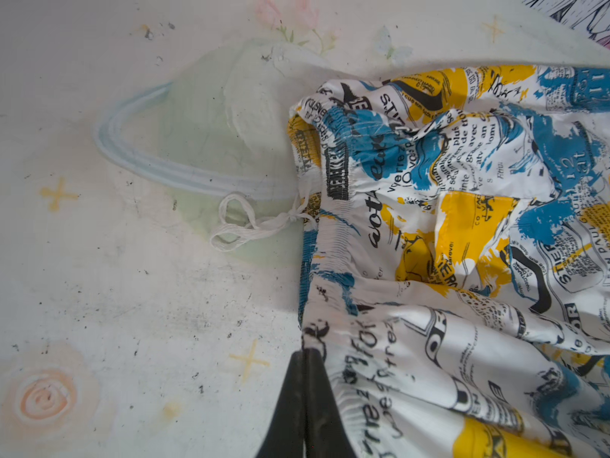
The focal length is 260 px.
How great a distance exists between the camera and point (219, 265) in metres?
0.213

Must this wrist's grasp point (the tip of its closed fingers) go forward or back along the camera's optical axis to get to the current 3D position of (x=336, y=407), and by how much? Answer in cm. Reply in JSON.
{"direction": "back", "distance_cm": 2.6}

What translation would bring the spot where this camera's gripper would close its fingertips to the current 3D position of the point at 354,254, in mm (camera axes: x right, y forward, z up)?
(38, 103, 30)

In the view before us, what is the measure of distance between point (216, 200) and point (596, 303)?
15.33 inches

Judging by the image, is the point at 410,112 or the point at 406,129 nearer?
the point at 406,129

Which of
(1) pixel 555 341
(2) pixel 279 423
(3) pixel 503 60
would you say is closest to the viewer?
(2) pixel 279 423

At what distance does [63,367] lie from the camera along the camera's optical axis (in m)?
0.186

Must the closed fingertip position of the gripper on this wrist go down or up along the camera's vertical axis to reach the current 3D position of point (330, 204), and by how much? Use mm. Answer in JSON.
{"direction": "up", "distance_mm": 67}

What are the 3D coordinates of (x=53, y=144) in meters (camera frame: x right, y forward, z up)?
(-0.188, 0.191, 0.060)

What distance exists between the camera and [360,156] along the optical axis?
195 mm

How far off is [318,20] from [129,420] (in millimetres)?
356

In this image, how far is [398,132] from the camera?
0.642 ft

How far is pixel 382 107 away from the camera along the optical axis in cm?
21.1

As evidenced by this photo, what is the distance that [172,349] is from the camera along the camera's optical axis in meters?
0.201

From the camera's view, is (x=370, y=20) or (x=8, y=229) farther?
(x=370, y=20)

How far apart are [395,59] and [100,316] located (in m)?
0.342

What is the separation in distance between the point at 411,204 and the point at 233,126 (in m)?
0.167

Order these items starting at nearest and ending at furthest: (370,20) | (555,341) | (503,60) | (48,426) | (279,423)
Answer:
(279,423)
(48,426)
(555,341)
(370,20)
(503,60)

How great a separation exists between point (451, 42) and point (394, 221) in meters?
0.220

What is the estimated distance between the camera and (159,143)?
0.682 feet

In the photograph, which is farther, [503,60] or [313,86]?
[503,60]

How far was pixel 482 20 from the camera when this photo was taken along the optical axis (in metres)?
0.295

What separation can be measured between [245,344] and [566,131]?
39.0cm

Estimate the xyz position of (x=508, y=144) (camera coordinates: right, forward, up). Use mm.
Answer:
(170, 211, 66)

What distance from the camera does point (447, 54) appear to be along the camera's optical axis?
0.280 meters

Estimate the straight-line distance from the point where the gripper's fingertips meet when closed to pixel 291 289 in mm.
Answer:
129

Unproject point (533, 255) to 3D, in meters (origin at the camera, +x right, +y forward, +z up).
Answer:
(0.242, 0.272, -0.026)
